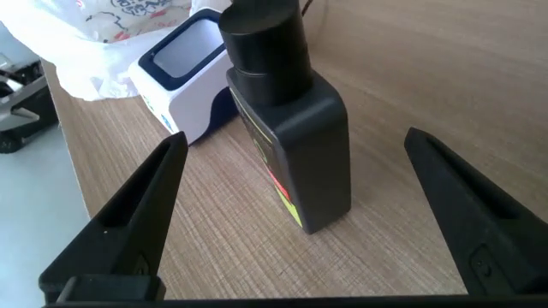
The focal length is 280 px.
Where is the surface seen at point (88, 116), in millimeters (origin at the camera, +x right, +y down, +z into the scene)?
(-218, -42, 328)

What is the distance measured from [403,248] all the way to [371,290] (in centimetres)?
3.2

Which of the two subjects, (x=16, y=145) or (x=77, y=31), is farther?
(x=16, y=145)

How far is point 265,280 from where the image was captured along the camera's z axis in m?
0.171

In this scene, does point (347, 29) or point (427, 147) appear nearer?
point (427, 147)

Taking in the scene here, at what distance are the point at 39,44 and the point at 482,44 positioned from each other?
458mm

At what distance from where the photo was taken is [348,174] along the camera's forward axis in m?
0.144

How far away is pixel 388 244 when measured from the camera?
168 mm

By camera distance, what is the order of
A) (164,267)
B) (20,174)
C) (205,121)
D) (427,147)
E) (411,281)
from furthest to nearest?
(20,174)
(205,121)
(164,267)
(411,281)
(427,147)

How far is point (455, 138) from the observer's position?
0.663 ft

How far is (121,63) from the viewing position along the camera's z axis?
0.917 feet

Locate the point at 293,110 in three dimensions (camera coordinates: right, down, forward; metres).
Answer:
(0.008, -0.016, 0.110)

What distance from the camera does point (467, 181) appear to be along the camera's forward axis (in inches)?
3.46

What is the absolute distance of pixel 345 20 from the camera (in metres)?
0.343

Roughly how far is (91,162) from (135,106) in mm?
79

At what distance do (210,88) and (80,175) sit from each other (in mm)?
159

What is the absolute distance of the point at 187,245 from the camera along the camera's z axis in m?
0.197
